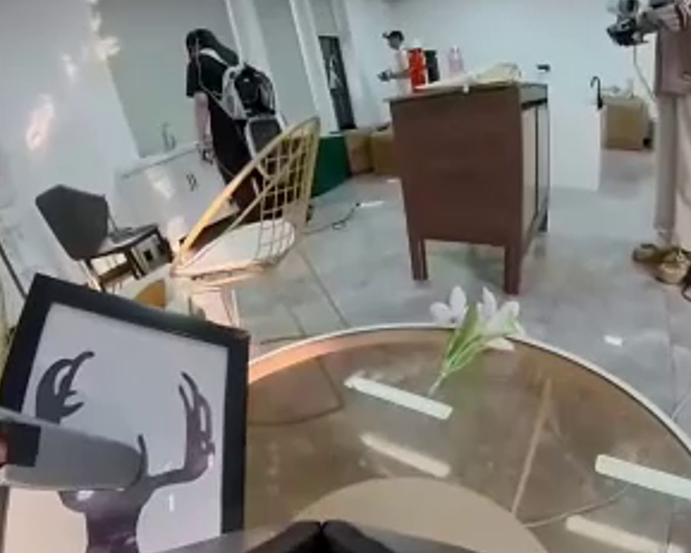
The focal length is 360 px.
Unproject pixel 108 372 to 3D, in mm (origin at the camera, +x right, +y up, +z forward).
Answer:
(-134, -50, 176)

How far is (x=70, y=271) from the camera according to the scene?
7.533 ft

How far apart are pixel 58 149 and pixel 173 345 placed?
9.996 feet

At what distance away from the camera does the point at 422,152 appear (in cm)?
132.3

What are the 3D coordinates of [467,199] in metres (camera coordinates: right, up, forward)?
(0.439, 0.283, 1.302)

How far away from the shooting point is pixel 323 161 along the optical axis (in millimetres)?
3712

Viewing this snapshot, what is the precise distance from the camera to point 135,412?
0.174m

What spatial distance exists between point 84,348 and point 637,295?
162.2 cm

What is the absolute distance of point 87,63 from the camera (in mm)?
2368

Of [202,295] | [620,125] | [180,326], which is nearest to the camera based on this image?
[180,326]

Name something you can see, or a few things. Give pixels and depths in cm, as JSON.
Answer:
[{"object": "white flower", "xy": [474, 321], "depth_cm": 40.5}, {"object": "wooden desk", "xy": [474, 142], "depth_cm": 120.3}]

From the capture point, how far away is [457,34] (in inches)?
186.51

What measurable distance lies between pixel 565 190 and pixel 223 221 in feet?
9.072

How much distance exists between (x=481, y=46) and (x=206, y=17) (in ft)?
11.633

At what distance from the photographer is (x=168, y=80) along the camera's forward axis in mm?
2962

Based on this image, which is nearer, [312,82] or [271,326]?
[271,326]

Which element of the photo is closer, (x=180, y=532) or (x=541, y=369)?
(x=180, y=532)

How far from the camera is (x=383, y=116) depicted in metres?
4.951
